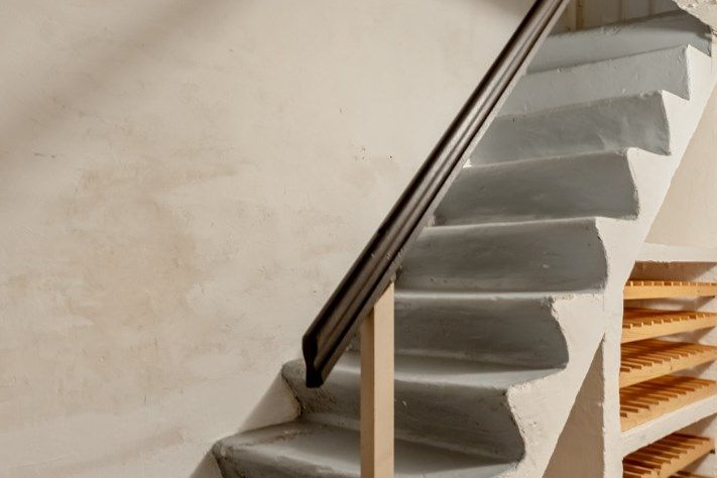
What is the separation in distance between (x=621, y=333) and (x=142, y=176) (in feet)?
4.92

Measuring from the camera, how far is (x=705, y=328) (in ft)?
8.67

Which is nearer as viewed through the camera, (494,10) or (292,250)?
(292,250)

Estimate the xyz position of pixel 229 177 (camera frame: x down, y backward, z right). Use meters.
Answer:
(-0.17, -1.98, -0.35)

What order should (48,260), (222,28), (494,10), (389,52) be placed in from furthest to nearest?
(494,10) → (389,52) → (222,28) → (48,260)

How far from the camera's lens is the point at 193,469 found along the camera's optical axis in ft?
6.29

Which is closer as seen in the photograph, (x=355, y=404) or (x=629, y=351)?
(x=355, y=404)

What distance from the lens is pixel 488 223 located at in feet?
7.29

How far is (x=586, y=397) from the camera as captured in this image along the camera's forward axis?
1983 mm

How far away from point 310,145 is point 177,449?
970 millimetres

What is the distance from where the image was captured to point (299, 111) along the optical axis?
7.00ft

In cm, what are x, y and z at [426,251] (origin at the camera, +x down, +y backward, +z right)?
(5, -228, 25)

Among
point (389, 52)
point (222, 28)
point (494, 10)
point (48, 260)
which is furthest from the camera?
point (494, 10)

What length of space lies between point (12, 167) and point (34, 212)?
4.2 inches

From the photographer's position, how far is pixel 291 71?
212cm

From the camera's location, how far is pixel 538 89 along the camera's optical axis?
2.80 m

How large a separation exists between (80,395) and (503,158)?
1.67 meters

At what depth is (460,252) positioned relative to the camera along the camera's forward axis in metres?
2.16

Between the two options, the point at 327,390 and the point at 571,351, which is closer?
the point at 571,351

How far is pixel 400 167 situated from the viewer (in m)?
2.41

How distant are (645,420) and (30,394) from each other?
184 centimetres

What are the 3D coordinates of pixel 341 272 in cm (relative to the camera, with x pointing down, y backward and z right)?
(12, -223, -4)

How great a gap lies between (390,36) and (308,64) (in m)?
0.40
